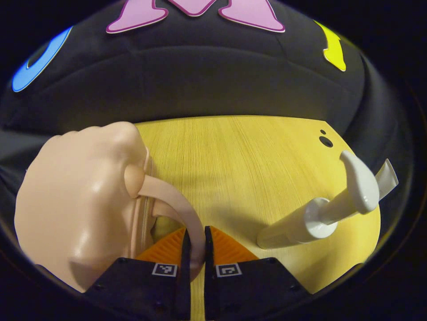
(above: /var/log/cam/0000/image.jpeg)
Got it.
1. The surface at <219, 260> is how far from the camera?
7.8 centimetres
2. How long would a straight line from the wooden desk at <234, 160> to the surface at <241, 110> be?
19.5 centimetres
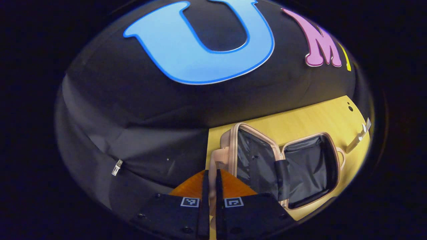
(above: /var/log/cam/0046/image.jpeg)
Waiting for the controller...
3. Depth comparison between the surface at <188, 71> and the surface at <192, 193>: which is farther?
the surface at <188, 71>
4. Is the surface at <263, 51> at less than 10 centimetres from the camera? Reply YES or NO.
NO
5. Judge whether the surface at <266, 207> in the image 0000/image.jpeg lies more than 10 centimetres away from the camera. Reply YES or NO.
YES
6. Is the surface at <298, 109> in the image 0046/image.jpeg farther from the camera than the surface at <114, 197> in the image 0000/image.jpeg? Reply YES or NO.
YES
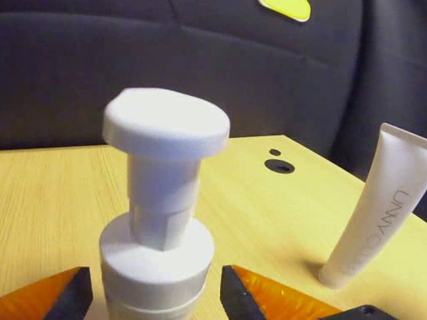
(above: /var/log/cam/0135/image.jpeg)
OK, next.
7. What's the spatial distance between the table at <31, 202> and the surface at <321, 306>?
32.5 centimetres
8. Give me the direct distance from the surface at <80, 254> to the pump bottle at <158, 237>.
19.5 centimetres
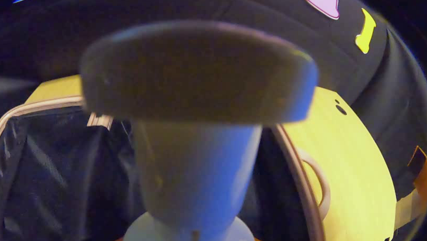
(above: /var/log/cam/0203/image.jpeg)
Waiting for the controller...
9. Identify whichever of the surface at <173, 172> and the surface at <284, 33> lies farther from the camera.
the surface at <284, 33>
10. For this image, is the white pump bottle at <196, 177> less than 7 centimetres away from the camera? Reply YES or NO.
YES
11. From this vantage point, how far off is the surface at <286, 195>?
16.8 centimetres
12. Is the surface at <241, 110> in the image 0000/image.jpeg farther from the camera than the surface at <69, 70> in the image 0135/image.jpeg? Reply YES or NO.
YES
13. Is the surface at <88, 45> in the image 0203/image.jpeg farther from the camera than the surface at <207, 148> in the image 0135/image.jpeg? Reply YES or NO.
YES
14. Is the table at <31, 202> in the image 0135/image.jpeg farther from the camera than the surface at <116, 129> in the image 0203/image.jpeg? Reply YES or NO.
YES
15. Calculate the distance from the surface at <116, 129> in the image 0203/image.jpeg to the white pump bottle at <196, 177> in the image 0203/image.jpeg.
21.5 centimetres
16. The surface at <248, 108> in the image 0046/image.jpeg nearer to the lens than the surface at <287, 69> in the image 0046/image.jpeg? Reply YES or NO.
NO
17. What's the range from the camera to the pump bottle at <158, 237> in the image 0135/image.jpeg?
8.8 centimetres
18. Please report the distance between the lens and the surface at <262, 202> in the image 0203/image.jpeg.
19.1 centimetres
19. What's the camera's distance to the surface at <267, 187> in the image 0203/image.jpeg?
19.7 centimetres
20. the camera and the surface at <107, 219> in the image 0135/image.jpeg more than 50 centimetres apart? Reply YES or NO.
NO
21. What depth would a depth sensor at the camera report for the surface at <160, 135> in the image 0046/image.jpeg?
46.3 centimetres
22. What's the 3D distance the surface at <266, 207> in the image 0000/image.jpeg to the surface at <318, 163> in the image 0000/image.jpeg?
22.3 centimetres
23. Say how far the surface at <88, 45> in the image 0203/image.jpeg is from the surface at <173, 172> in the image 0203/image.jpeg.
41.0 centimetres
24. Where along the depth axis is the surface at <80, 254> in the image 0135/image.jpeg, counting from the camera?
23.0 centimetres
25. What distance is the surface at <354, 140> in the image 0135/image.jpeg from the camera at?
73.8 centimetres
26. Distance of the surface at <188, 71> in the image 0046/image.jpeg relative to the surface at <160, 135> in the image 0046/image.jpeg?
37.2 centimetres
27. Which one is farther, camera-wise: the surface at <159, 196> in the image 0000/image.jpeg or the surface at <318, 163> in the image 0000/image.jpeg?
the surface at <318, 163> in the image 0000/image.jpeg
